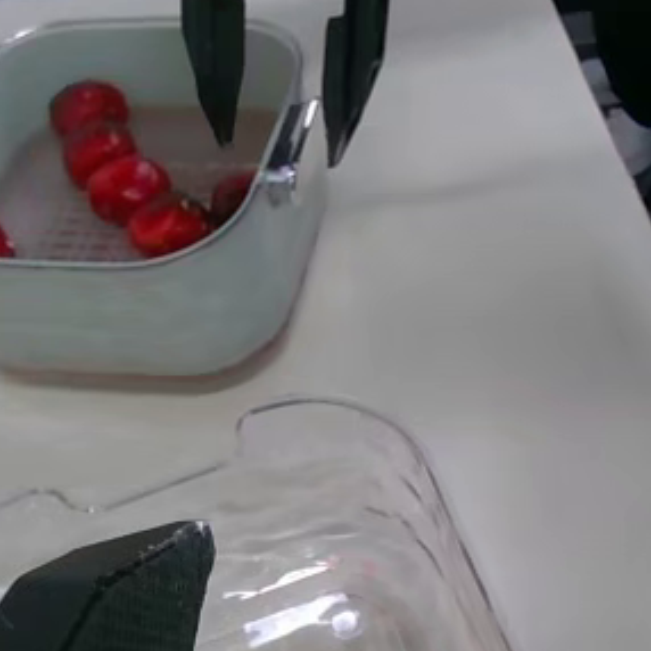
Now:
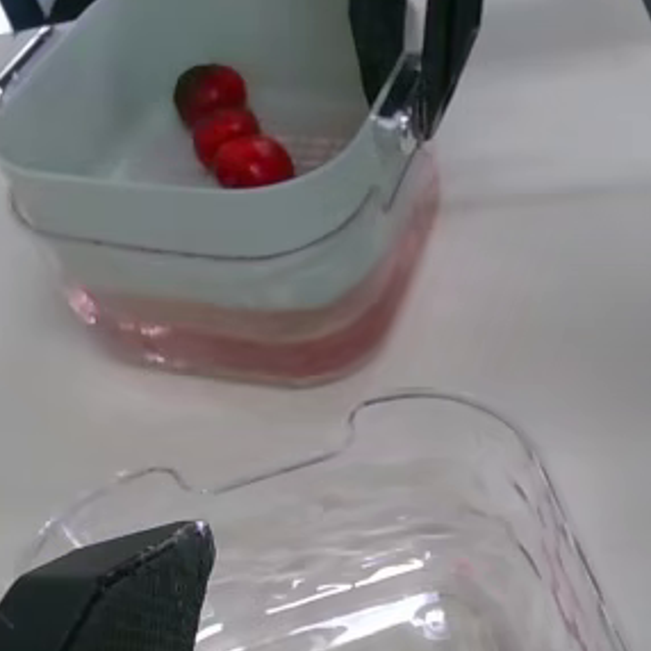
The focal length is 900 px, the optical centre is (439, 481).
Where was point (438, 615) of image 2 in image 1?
[346, 615]
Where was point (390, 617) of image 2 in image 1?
[297, 620]
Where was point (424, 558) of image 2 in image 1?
[328, 560]
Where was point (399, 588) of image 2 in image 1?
[305, 591]
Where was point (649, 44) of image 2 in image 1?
[548, 20]
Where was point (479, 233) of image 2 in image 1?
[377, 222]
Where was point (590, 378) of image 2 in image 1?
[491, 368]
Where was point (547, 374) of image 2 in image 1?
[448, 365]
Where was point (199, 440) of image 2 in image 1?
[97, 450]
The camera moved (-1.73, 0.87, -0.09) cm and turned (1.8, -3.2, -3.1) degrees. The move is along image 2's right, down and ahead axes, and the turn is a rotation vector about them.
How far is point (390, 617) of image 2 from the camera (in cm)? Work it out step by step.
In image 1: (297, 620)
Lens distortion: small
Without the rotation = (297, 620) rotated by (-1.8, 3.2, 3.1) degrees = (339, 641)
Parallax in x = 339 - 390 = -51 px
Pixels from centre = 339 - 439 = -100 px
Depth = (focal length * move right - pixels from centre * move ahead) / parallax = (900 * (-1.73) - (-100) * (-0.09)) / (-51) = (-1557 - 9) / (-51) = -1566 / (-51) = 30.7 cm
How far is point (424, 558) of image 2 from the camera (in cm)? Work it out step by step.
In image 1: (328, 560)
Lens distortion: small
Without the rotation = (328, 560) rotated by (-1.8, 3.2, 3.1) degrees = (374, 583)
Parallax in x = 374 - 424 = -50 px
Pixels from centre = 374 - 439 = -65 px
Depth = (focal length * move right - pixels from centre * move ahead) / parallax = (900 * (-1.73) - (-65) * (-0.09)) / (-50) = (-1557 - 5.85) / (-50) = -1562.85 / (-50) = 31.3 cm
